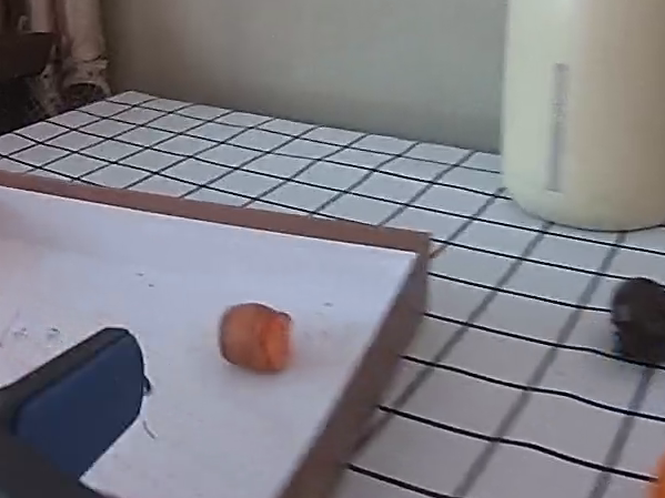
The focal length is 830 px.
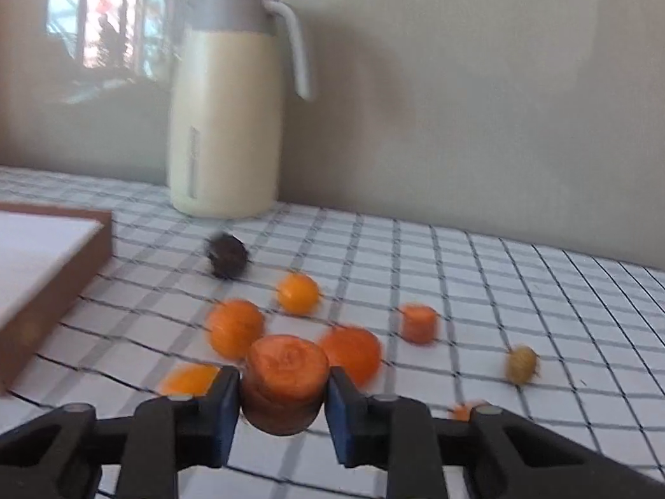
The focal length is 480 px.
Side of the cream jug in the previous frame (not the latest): right.
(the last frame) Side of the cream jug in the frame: left.
